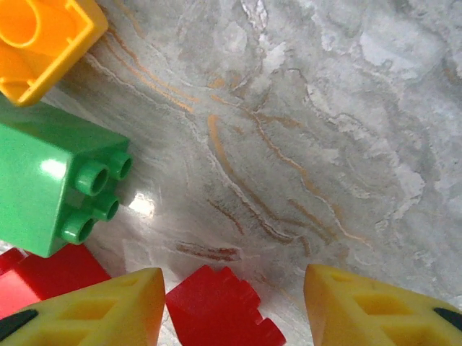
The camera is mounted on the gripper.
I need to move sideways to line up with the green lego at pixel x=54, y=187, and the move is 4.6 cm to the left.
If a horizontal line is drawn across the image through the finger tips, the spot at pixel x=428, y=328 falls below it.
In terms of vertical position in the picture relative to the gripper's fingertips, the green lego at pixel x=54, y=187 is further up.
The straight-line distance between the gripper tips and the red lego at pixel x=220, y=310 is 1.1 cm.
